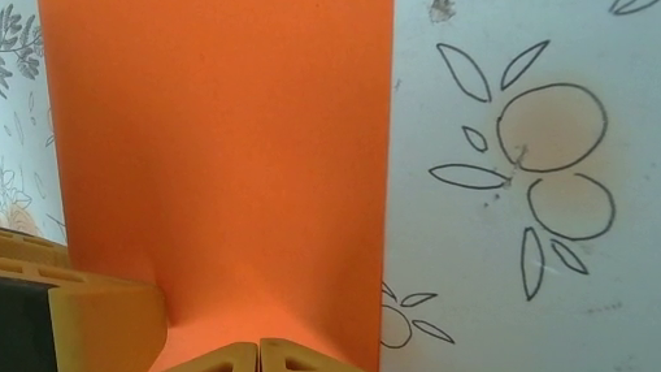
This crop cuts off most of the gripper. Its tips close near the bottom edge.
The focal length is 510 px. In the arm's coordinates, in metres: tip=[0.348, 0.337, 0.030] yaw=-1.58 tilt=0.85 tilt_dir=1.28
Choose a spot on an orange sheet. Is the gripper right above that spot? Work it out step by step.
Orange sheet: at (216, 0)
Spot straight below the gripper: (310, 337)
Gap right in the picture: about -0.024 m
Gap up in the picture: about 0.066 m
Picture right, in the arm's axes = (cos(yaw), sin(yaw)) = (cos(-1.58), sin(-1.58)) = (-0.009, -1.000)
Picture up, in the arm's axes = (-sin(yaw), cos(yaw)) = (1.000, -0.009)
Move = gap right * picture right + gap up * picture up = -0.024 * (-0.009, -1.000) + 0.066 * (1.000, -0.009) = (0.066, 0.023) m
Goal = tip + move = (0.348, 0.337) + (0.066, 0.023) = (0.414, 0.360) m
Length of the move = sqrt(0.066^2 + 0.023^2) = 0.070 m
Lined up (within 0.02 m)? 0.070 >= 0.02, so no
